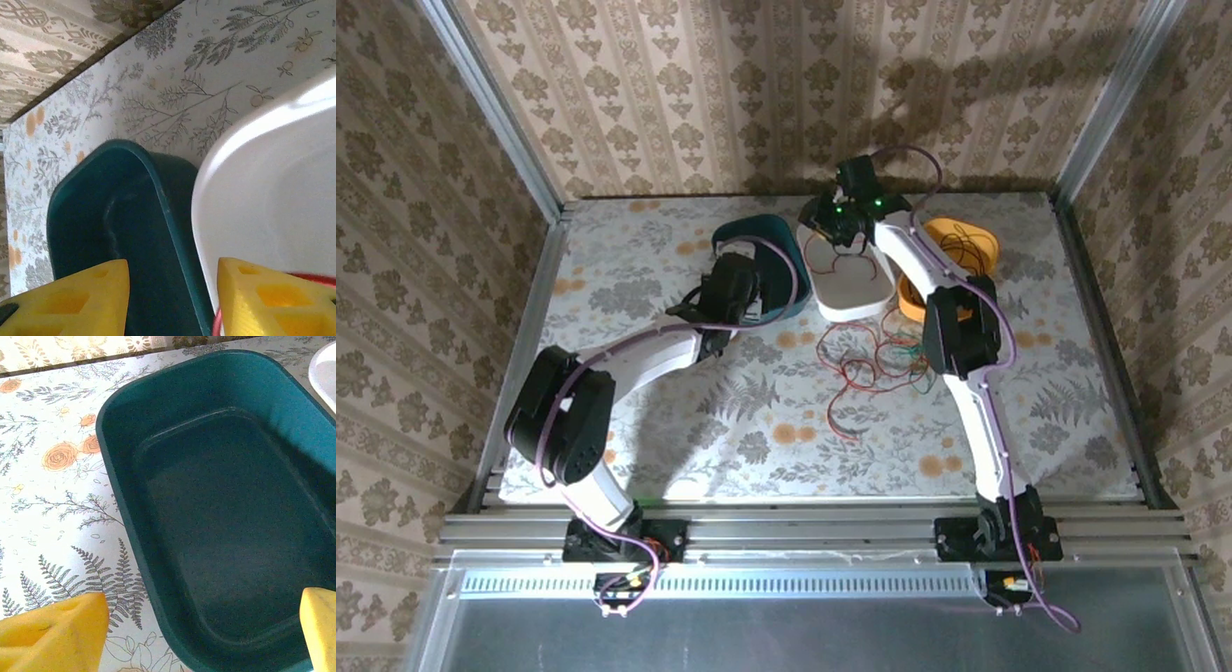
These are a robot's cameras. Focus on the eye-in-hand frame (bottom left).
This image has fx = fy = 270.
To be level with the teal tub @ (x=238, y=511), the gripper must still advance 143mm.
The teal tub @ (x=238, y=511) is positioned to the gripper's right.
